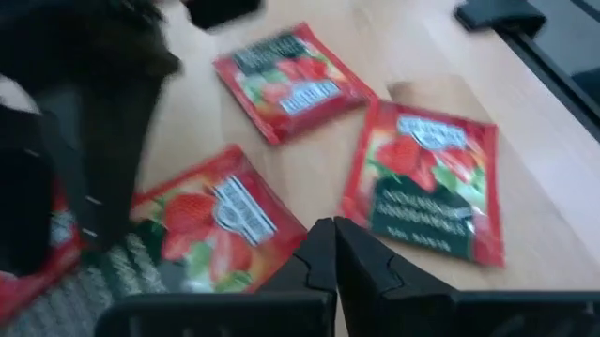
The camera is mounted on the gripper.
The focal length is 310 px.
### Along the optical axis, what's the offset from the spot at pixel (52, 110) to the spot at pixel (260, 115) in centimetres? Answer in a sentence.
Behind the spot at pixel (52, 110), at a greater camera distance, sits the spot at pixel (260, 115), by 5.9 centimeters.

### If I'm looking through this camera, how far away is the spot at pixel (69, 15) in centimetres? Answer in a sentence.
The depth of the spot at pixel (69, 15) is 9.3 centimeters.

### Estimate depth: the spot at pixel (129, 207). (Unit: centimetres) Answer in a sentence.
The spot at pixel (129, 207) has a depth from the camera of 11.8 centimeters.

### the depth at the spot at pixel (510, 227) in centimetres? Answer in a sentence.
The z-distance from the camera to the spot at pixel (510, 227) is 12.8 centimeters.

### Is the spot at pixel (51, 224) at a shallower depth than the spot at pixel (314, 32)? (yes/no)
Yes

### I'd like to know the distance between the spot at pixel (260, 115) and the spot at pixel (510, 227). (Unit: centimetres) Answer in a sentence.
The real-world distance between the spot at pixel (260, 115) and the spot at pixel (510, 227) is approximately 12.8 centimeters.

